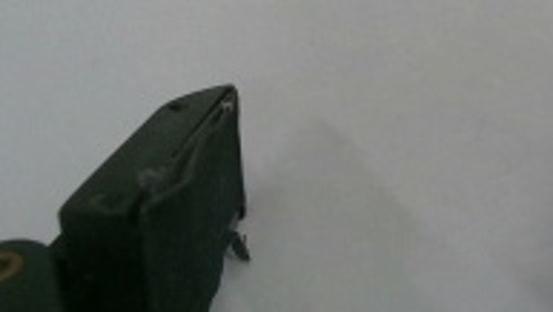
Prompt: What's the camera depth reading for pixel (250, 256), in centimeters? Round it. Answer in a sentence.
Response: Pixel (250, 256) appears at a camera distance of 11 cm.

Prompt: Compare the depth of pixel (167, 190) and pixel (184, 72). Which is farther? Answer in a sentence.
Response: Of pixel (167, 190) and pixel (184, 72), the more remote from the camera is pixel (184, 72).

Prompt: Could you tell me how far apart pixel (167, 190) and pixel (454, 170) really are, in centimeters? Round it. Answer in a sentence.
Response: In the real scene, pixel (167, 190) and pixel (454, 170) are separated by 5 cm, point to point.

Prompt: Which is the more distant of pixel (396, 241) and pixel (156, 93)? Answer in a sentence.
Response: Depth comparison of pixel (396, 241) and pixel (156, 93): the farther is pixel (156, 93).

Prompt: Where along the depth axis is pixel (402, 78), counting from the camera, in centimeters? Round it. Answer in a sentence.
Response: Pixel (402, 78) lies at roughly 11 cm from the camera.

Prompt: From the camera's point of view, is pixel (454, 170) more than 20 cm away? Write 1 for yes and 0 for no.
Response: 0

